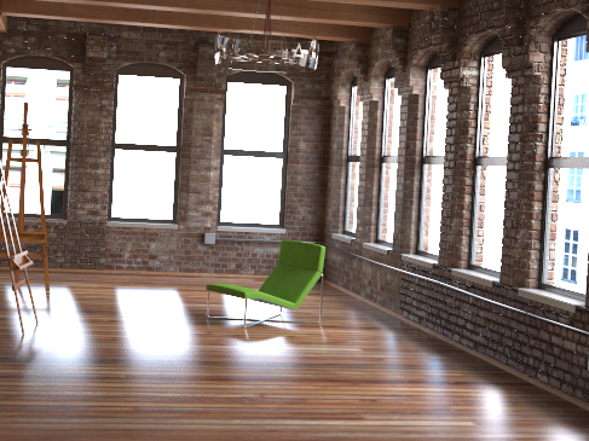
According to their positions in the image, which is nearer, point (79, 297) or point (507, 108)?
point (507, 108)

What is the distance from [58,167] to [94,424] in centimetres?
843

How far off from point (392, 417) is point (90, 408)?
6.24 feet

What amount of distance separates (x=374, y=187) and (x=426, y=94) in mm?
1824

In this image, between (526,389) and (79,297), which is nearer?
(526,389)

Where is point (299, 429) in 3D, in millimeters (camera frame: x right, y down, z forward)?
(27, 1240, 6412)

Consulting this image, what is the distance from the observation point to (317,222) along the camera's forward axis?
14856 millimetres

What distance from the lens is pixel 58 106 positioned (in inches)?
558

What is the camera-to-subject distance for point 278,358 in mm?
8717

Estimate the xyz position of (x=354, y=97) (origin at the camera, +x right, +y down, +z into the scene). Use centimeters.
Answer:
(80, -164, 1425)

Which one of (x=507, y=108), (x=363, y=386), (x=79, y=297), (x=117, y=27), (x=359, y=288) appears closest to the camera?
(x=363, y=386)

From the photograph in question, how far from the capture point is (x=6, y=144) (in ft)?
46.0

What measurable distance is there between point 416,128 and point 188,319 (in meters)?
3.18

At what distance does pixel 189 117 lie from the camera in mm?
14402

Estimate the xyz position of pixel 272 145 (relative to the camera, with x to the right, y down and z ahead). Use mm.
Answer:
(-304, -1042, 14827)

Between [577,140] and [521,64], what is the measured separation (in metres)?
0.87

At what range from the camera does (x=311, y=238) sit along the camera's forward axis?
14.8 meters

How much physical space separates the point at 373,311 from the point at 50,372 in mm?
5075

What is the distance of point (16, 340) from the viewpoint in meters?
8.82

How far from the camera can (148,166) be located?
14448 mm

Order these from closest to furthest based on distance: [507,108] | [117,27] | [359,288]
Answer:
[507,108] → [359,288] → [117,27]

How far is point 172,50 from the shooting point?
14225 millimetres
